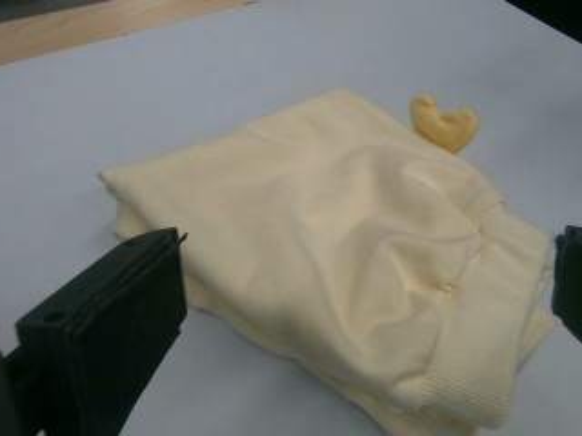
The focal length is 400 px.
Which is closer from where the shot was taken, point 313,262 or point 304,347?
point 304,347

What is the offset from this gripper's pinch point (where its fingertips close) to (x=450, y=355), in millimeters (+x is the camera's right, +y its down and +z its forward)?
(34, 39, 18)

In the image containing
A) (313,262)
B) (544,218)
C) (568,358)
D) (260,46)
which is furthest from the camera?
(260,46)

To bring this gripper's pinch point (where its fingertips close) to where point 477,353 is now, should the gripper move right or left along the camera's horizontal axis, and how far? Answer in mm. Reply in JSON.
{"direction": "right", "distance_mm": 44}

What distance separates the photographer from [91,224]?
223 millimetres

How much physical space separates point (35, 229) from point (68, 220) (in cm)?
1.5

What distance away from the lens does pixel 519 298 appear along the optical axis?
14.4cm

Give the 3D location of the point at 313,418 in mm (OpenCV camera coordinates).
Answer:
(10, 88, 171)

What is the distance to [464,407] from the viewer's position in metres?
0.12

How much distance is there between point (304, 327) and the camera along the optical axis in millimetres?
141

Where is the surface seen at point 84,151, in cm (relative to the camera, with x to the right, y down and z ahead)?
(-12.6, -4.1, 25.4)

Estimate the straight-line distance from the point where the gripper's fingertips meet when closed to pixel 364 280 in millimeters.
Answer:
46

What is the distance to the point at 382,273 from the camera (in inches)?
6.06

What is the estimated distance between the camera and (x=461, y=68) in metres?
0.35

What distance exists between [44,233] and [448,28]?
0.39 meters

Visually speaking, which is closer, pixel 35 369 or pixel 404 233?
pixel 35 369

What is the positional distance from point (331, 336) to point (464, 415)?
51 mm

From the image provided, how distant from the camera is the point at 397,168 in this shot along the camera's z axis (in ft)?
0.66

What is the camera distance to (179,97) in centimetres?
29.2

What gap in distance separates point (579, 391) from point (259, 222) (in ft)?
0.59

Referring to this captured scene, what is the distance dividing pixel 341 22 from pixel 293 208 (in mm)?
259

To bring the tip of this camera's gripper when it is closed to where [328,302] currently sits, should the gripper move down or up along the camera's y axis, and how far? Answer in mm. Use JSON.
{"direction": "down", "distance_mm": 24}

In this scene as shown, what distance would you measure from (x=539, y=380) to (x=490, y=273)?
8.0 centimetres

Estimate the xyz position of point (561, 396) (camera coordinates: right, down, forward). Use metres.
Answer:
(0.132, 0.088, 0.180)

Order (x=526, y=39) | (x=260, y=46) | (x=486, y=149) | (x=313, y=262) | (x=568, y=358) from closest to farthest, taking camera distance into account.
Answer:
(x=313, y=262), (x=568, y=358), (x=486, y=149), (x=260, y=46), (x=526, y=39)

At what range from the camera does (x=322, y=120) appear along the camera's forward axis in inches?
9.72
